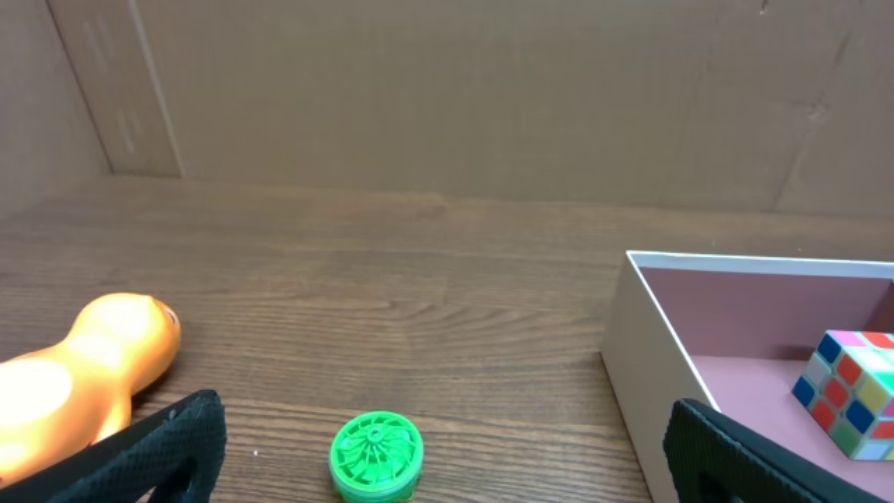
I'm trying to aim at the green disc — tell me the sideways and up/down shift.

left: 1.5 inches, down: 5.2 inches

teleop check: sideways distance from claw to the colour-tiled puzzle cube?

right: 9.7 inches

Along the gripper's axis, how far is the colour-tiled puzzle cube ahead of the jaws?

about 5.7 inches

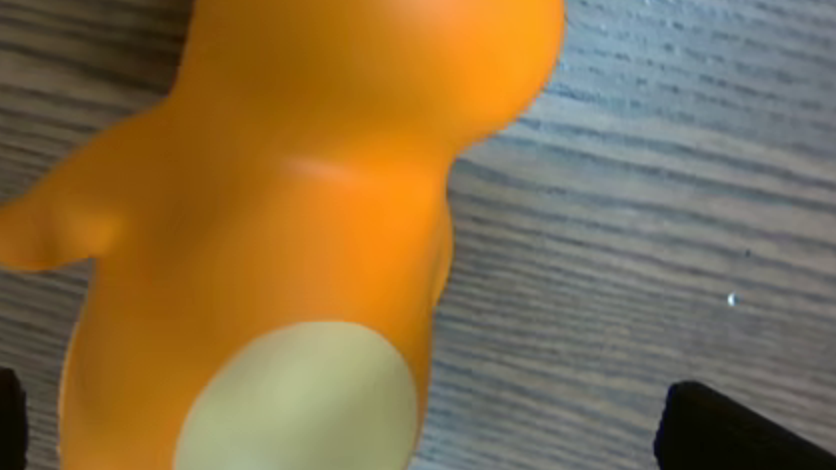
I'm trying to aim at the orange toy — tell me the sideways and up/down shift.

left: 0.5 inches, up: 1.0 inches

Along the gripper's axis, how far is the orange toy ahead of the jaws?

about 0.6 inches

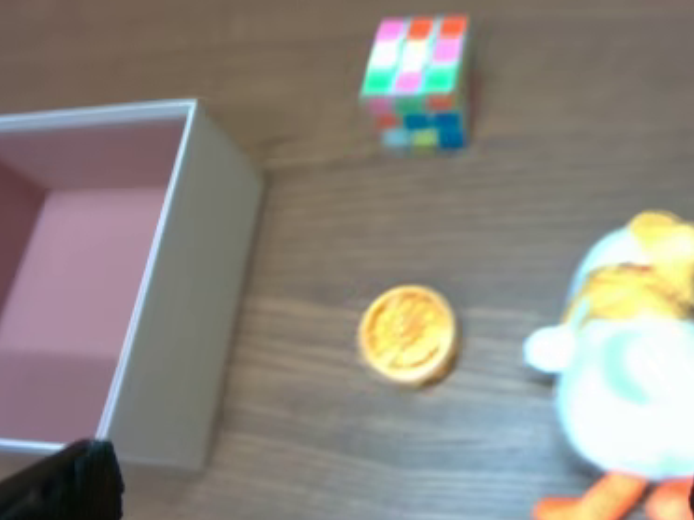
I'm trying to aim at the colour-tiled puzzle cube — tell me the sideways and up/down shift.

right: 0.4 inches, up: 0.8 inches

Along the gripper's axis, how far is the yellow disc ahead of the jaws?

about 8.3 inches

